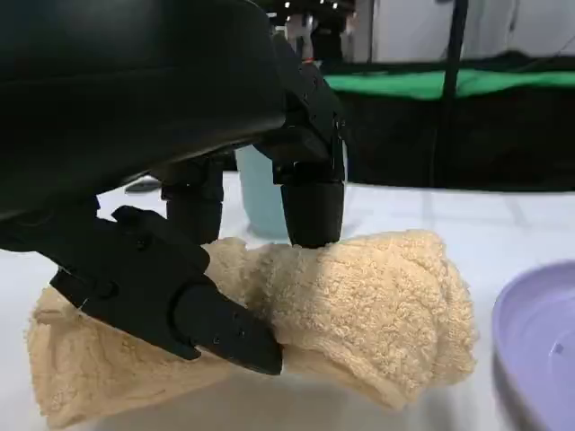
Please report the distance between the lens and the surface at column 559, row 174. Answer: 68.6 centimeters, roughly.
distance from camera to the surface at column 236, row 191? Answer: About 50.2 centimeters.
quick check: the surface at column 471, row 31 or the surface at column 510, row 60 closer to cam? Answer: Looks like the surface at column 510, row 60.
